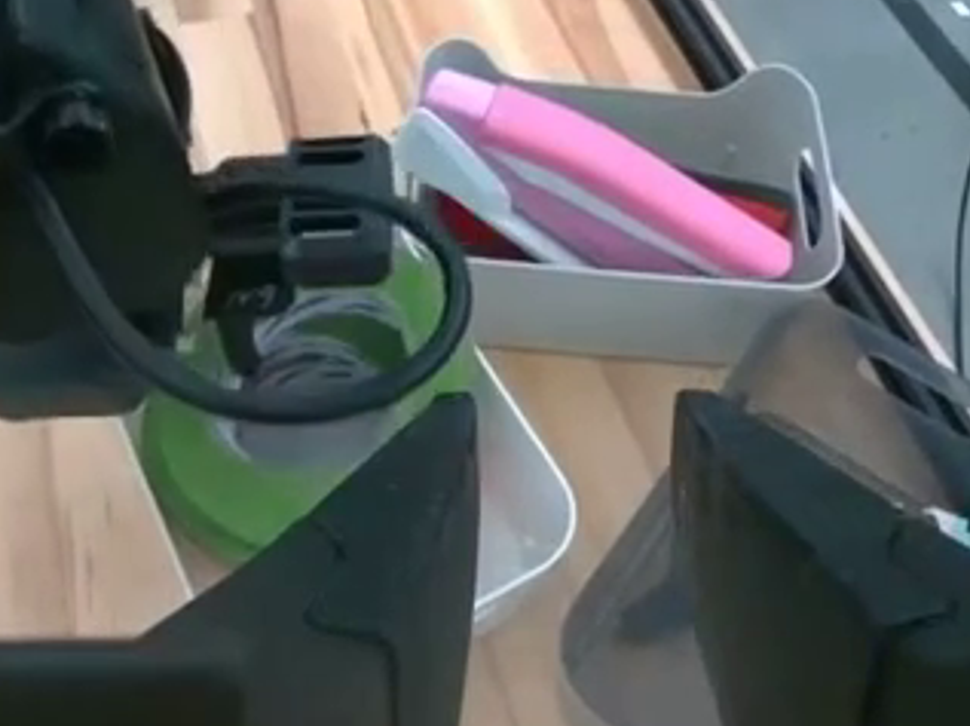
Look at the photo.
**Question:** how wide the pink stapler is?
**Answer:** 5.4 cm.

